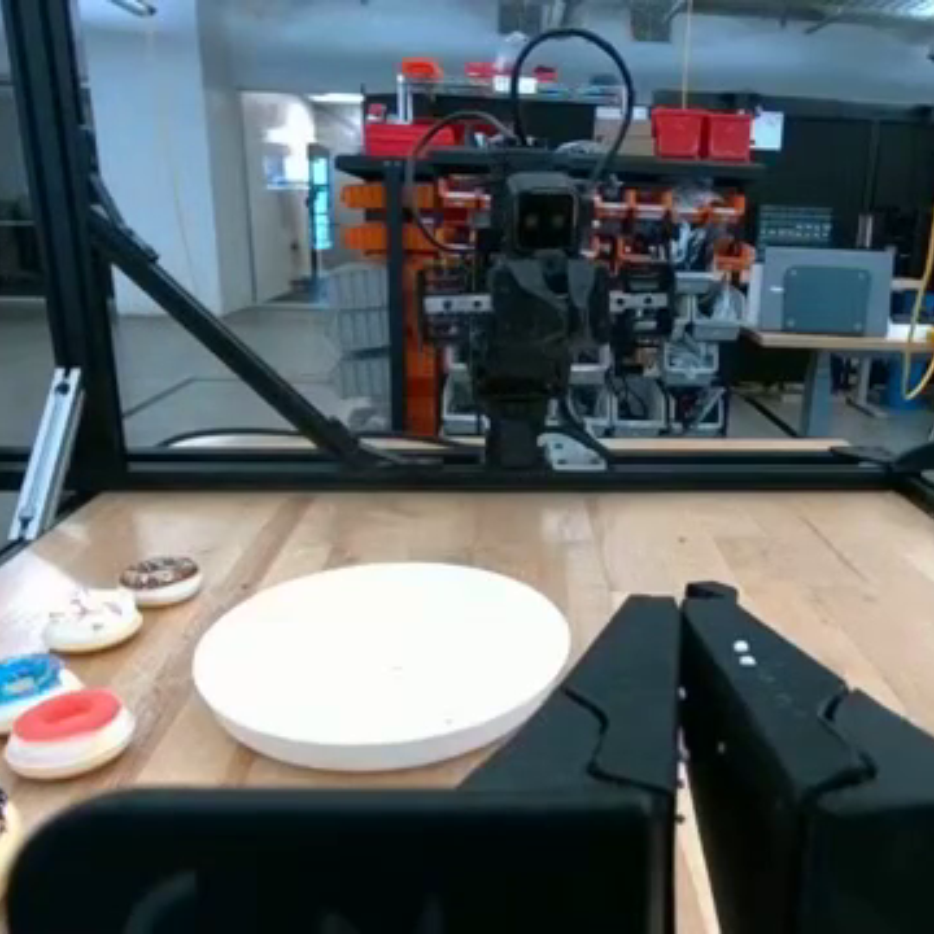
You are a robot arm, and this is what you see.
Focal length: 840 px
Input: What distance separates the blue donut from the camera? No need to be exact. Spell it out.
Output: Forty-one centimetres
Input: Left of the end effector or right of it, where's the blue donut?
Output: Left
Input: Identify whether the end effector should move up or down in the wrist image to point at the blue donut.
Output: Down
